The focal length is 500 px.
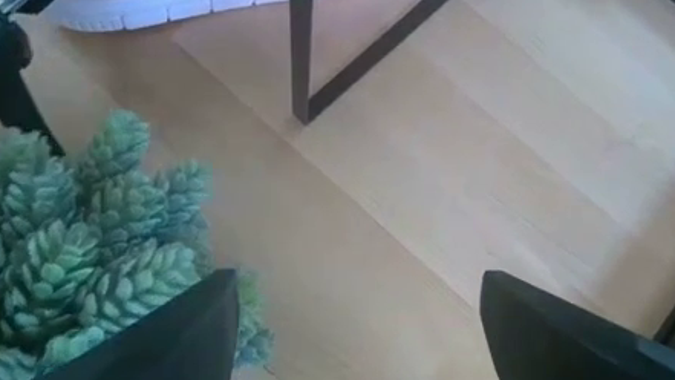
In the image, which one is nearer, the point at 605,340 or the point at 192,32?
the point at 605,340

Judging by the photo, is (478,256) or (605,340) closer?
(605,340)

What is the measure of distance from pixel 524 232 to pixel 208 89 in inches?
7.88

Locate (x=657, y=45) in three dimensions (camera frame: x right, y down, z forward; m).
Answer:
(0.208, -0.094, 0.330)

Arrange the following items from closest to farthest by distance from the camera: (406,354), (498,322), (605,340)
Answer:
(605,340), (498,322), (406,354)

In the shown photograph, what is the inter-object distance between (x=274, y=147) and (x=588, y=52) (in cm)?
20.9

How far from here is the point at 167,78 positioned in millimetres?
289

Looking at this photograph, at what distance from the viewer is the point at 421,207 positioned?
0.286 m

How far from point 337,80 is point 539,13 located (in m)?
0.142

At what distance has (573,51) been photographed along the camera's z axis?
1.058 feet

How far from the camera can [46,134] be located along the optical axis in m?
0.213

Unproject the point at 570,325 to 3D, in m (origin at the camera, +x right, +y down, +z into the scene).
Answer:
(0.036, 0.021, 0.077)

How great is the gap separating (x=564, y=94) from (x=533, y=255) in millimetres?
105

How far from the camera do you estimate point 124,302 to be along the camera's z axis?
0.466 ft

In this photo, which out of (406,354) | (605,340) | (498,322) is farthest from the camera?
(406,354)

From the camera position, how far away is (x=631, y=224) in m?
0.297

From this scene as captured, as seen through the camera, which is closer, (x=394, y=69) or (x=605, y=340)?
(x=605, y=340)

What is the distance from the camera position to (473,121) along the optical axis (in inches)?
11.93

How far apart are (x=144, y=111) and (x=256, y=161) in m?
0.070

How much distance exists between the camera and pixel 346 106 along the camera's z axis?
0.297m

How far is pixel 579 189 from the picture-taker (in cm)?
29.9

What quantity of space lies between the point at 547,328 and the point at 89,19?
0.916ft

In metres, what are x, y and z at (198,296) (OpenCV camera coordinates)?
(-0.024, 0.019, 0.086)
